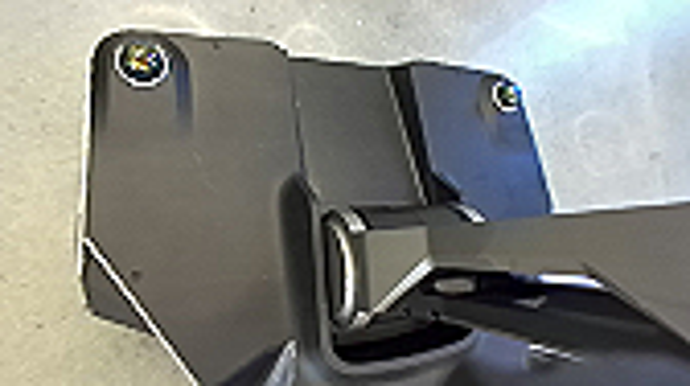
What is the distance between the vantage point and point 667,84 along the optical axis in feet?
4.57

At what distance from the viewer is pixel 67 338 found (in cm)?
60.7

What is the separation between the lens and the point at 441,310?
0.30 metres

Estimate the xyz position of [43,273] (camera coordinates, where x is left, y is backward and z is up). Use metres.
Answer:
(0.490, -0.604, -0.130)

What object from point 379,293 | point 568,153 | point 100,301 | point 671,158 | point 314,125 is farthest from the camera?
point 671,158

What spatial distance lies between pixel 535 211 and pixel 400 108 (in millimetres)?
274

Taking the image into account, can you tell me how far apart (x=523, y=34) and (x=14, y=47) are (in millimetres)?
1219

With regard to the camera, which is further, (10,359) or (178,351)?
(10,359)

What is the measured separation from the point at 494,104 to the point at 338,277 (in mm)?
423

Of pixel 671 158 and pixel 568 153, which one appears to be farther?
pixel 671 158

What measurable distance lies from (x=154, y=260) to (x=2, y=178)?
0.43 meters

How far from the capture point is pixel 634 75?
4.331 feet

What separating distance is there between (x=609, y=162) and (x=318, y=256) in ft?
3.94

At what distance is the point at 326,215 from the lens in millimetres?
402

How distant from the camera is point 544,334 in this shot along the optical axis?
0.713ft

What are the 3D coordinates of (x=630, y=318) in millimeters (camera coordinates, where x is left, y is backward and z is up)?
(-149, -194, -65)

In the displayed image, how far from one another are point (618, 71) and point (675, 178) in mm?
427

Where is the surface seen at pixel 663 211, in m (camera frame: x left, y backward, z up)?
(-0.127, -0.148, -0.007)

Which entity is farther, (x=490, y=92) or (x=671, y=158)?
(x=671, y=158)

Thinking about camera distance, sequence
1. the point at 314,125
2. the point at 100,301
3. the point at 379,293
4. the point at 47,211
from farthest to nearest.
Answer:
the point at 47,211 → the point at 314,125 → the point at 100,301 → the point at 379,293

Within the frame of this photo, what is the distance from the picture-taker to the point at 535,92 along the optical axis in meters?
1.11

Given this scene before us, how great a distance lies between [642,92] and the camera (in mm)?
1325

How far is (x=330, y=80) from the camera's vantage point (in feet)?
1.87
